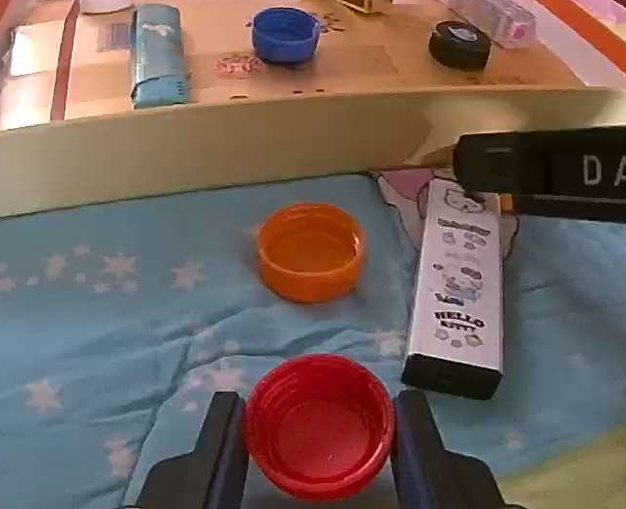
how far away is the red bottle cap at x=321, y=441 from the camera in this shot
Use a full sentence.
Answer:
The red bottle cap at x=321, y=441 appears at a camera distance of 11.5 cm.
How far does the tray at x=173, y=170 lie from the point of view of this shot? Use a full sentence.
Answer:
The distance from the camera to the tray at x=173, y=170 is 18.7 cm.
Of the orange cap at x=311, y=252 and the spot at pixel x=341, y=86, which is a longer way from the camera? Use a full sentence.
Answer:
Looking at the orange cap at x=311, y=252 and the spot at pixel x=341, y=86, the one further back is the spot at pixel x=341, y=86.
Give me the depth of the spot at pixel x=134, y=172. Use a full sentence.
Answer:
The camera is separated from the spot at pixel x=134, y=172 by 18.2 cm.
Pick the farther one: the spot at pixel x=433, y=455 or the white Hello Kitty box at x=459, y=296. Use a full sentence.
Answer:
Of the spot at pixel x=433, y=455 and the white Hello Kitty box at x=459, y=296, the one with the larger depth is the white Hello Kitty box at x=459, y=296.
